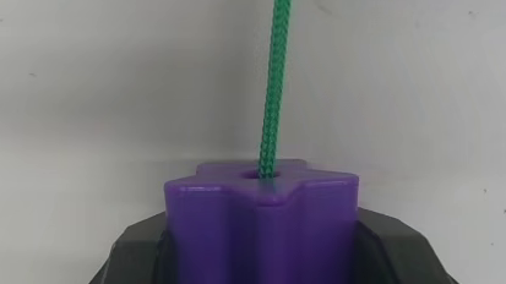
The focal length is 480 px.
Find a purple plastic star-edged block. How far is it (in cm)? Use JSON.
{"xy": [265, 245], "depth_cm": 7.4}
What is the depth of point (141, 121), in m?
0.107
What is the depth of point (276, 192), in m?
0.075
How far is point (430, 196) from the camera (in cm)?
10.5
